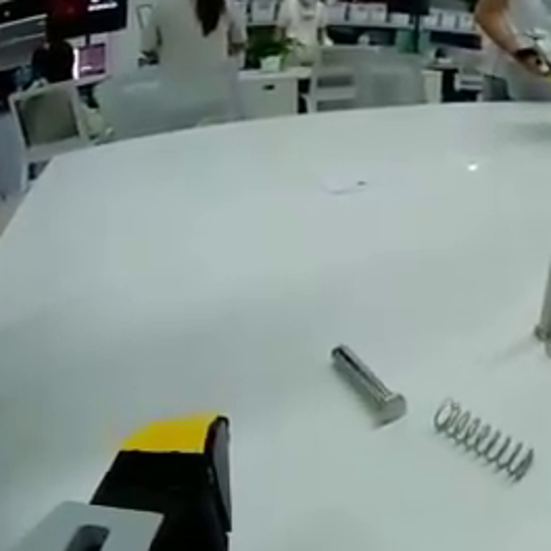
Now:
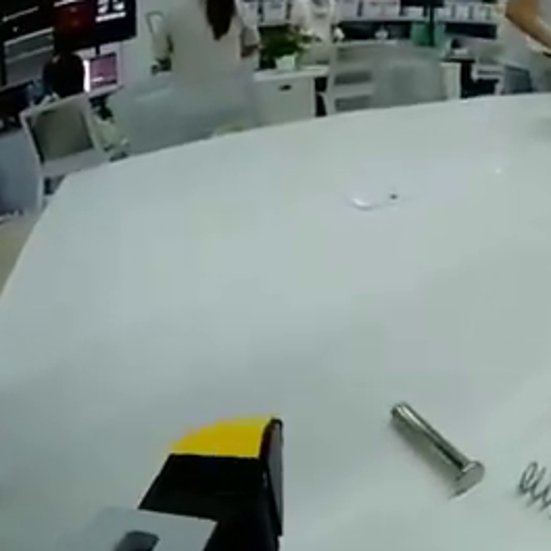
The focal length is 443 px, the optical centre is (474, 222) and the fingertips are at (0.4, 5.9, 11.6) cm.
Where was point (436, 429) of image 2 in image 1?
[368, 368]
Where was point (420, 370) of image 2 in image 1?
[363, 323]
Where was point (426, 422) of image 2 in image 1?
[361, 362]
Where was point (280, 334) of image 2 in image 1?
[244, 294]
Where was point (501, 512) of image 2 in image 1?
[420, 443]
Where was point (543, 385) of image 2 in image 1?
[474, 341]
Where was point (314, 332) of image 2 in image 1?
[274, 292]
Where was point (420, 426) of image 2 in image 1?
[356, 365]
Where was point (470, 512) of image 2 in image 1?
[392, 440]
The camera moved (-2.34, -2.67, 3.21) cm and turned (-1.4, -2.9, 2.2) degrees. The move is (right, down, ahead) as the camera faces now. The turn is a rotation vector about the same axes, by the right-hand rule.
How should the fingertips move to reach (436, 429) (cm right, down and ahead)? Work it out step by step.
Same point in image 1: (368, 368)
Lens distortion: too large to triangulate
Depth ≈ 21.4 cm
Right of the camera ≈ -2.0 cm
Down from the camera ≈ 10.9 cm
Offset = (right, down, depth) - fingertips = (-2.0, 10.9, 21.4) - (0.4, 5.9, 11.6) = (-2.4, 5.0, 9.8) cm
Is that point where the fingertips would close? no
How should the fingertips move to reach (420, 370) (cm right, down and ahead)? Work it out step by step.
Same point in image 1: (363, 323)
Lens distortion: small
Without the rotation = (363, 323) rotated by (1.4, 2.9, -2.2) degrees = (391, 314)
Disparity in y = 314 - 370 = -56 px
Pixels from centre = 314 - 222 = 92 px
Depth = (focal length · move down - pixels from centre · move ahead) / disparity = (443 · (-2.67) - 92 · 3.21) / (-56) = (-1182.81 - 295.32) / (-56) = -1478.13 / (-56) = 26.4 cm
Right of the camera ≈ -3.4 cm
Down from the camera ≈ 9.2 cm
Offset = (right, down, depth) - fingertips = (-3.4, 9.2, 26.4) - (0.4, 5.9, 11.6) = (-3.8, 3.3, 14.8) cm
Is that point where the fingertips would close? no
